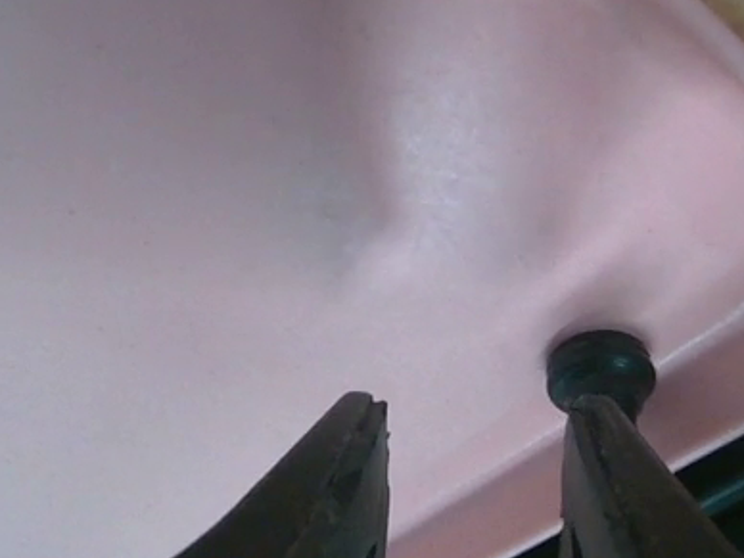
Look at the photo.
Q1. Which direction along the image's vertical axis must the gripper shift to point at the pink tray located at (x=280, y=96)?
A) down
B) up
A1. B

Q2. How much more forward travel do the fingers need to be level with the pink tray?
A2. 1.4cm

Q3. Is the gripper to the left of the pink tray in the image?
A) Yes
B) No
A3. B

